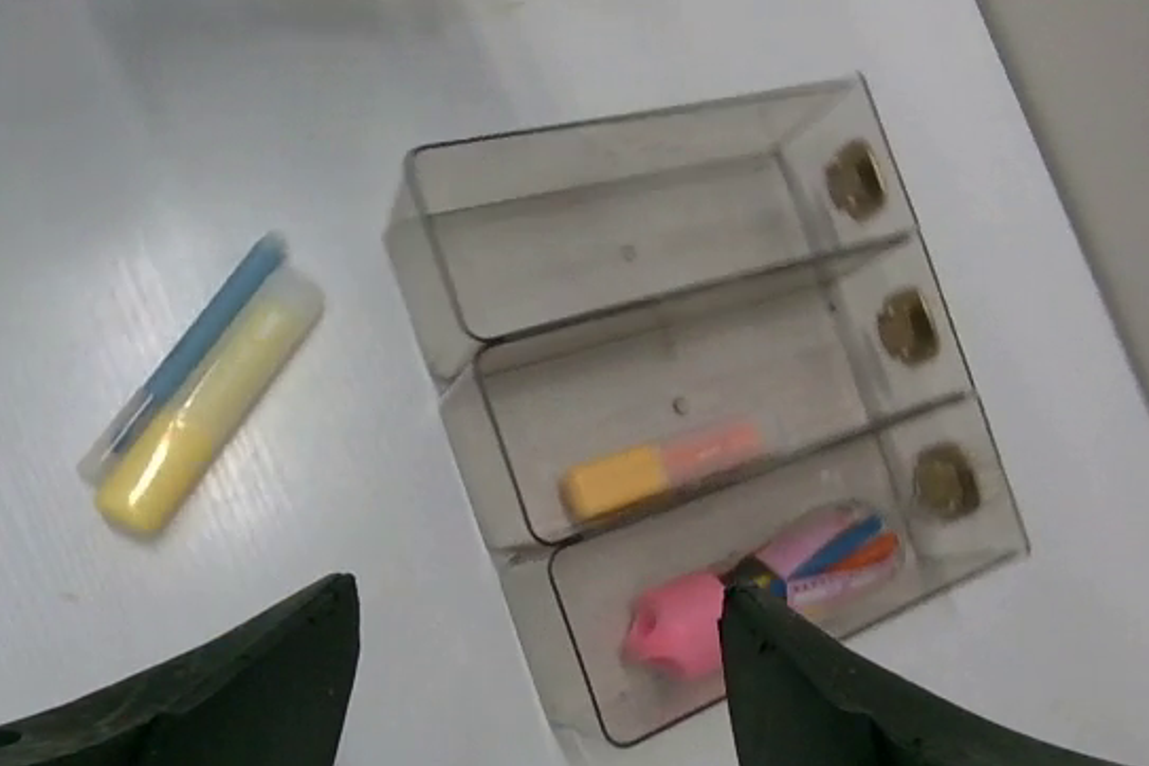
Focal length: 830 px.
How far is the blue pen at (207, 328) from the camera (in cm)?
32.3
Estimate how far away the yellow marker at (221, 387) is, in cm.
32.7
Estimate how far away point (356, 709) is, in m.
0.329
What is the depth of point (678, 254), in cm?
41.3
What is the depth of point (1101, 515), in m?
0.494
